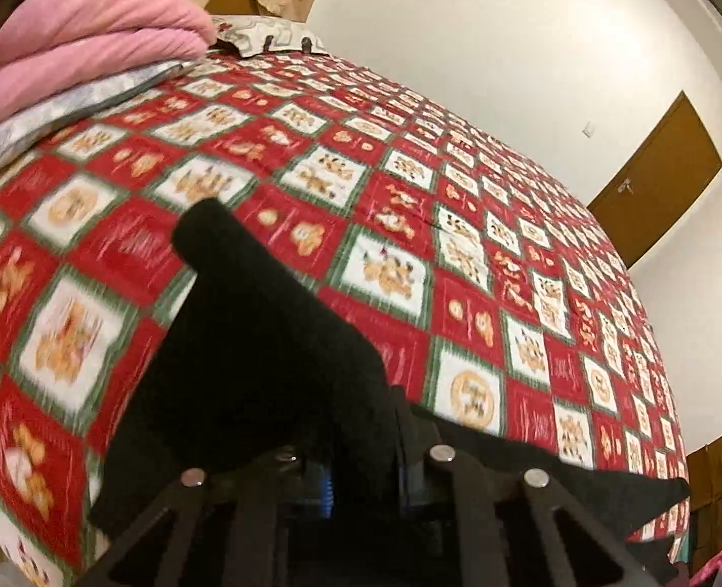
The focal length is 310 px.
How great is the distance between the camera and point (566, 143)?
1707 millimetres

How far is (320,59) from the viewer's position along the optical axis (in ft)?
2.894

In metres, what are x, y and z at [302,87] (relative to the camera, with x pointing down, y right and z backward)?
(-0.438, -0.125, -0.545)

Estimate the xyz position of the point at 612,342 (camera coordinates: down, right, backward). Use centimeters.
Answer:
(8.2, 47.7, -43.8)

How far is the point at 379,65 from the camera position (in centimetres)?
158.4

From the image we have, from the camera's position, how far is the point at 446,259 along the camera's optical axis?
334mm

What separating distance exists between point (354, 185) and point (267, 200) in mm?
123

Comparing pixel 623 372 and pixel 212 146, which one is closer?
pixel 212 146

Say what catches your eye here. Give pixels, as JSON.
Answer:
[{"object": "grey patterned pillow", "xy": [65, 111]}, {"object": "brown door", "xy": [663, 171]}, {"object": "folded pink blanket", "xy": [85, 45]}]

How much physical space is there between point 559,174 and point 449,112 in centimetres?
141.0

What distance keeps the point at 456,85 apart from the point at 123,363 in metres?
2.161

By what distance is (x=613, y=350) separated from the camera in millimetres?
425

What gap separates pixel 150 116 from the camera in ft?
0.984

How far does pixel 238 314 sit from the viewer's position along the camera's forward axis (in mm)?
116

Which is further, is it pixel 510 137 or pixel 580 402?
pixel 510 137

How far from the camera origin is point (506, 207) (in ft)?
1.901

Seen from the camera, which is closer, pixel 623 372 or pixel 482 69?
pixel 623 372

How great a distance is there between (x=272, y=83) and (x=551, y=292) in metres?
0.645
